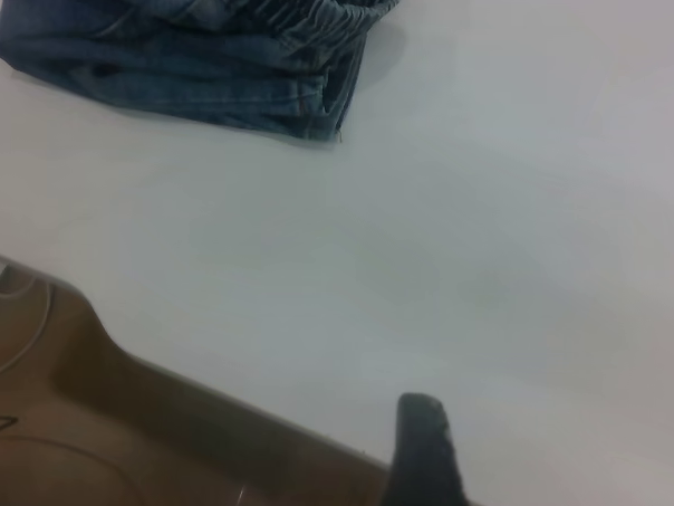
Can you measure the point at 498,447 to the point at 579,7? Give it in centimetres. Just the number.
33.3
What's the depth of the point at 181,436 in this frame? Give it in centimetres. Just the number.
117.2
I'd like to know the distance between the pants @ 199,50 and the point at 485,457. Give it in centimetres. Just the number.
30.9
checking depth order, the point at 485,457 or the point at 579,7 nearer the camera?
point at 485,457
